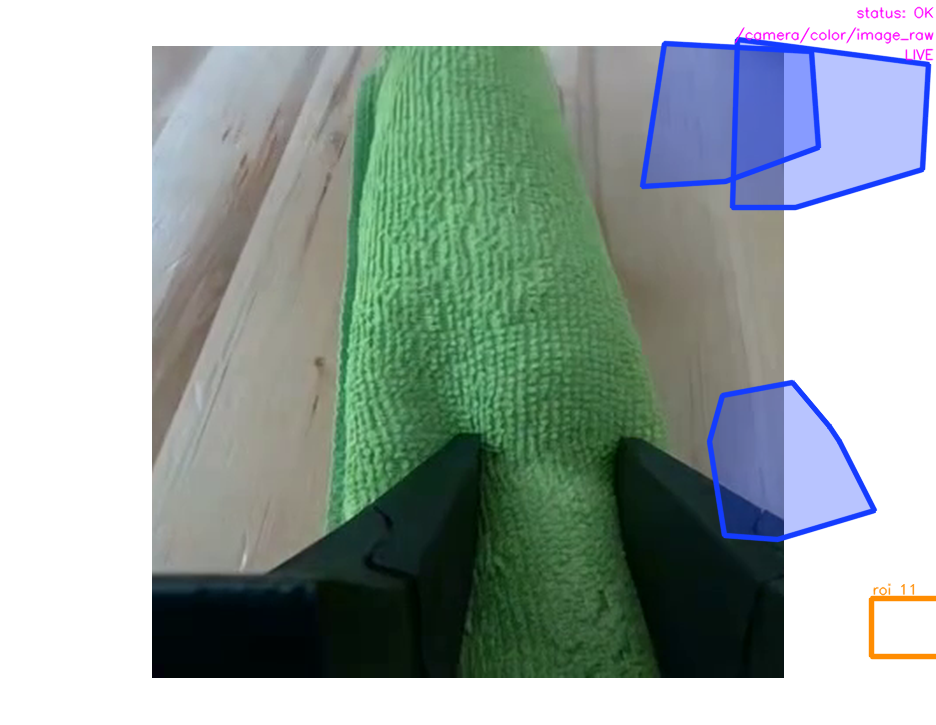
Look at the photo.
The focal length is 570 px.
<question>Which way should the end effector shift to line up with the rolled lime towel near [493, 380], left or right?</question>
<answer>Left, I think.</answer>
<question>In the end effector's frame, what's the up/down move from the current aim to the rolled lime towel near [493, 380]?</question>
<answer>I'd say 17mm up.</answer>
